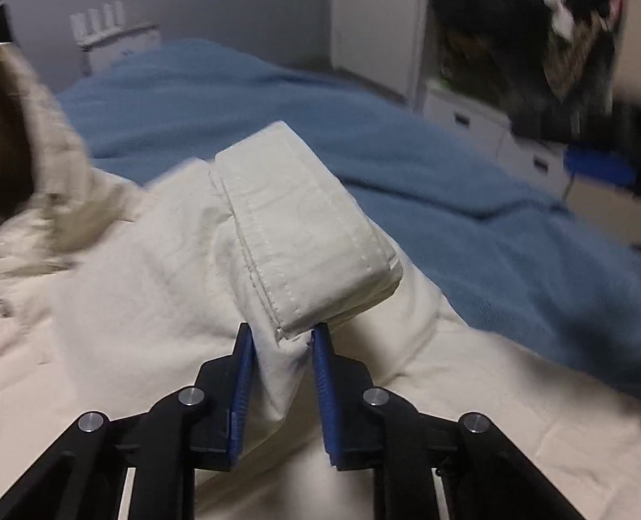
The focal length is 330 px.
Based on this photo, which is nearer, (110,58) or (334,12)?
(110,58)

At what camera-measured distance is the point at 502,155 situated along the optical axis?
1216 mm

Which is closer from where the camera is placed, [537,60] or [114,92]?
[114,92]

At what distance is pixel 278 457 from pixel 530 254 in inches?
12.26

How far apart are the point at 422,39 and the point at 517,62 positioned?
0.412 m

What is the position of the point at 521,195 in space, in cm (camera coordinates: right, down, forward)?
(25.4, -7.8, 35.3)

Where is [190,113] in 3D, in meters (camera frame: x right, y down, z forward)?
(-0.190, -0.219, 0.429)

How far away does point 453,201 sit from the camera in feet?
1.132

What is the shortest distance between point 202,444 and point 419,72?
152.0 cm

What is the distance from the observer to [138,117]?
43.5 centimetres

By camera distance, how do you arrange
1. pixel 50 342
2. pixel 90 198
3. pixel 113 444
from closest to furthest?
1. pixel 113 444
2. pixel 50 342
3. pixel 90 198

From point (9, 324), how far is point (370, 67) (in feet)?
7.617

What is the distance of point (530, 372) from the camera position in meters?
0.175

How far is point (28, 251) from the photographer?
0.224 meters

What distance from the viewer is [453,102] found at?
1.262 meters

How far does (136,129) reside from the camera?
41.4 centimetres

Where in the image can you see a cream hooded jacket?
(111,308)

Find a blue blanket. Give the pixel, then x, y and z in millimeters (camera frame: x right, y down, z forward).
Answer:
(472, 222), at (169, -40, 335)

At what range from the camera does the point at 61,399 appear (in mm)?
181
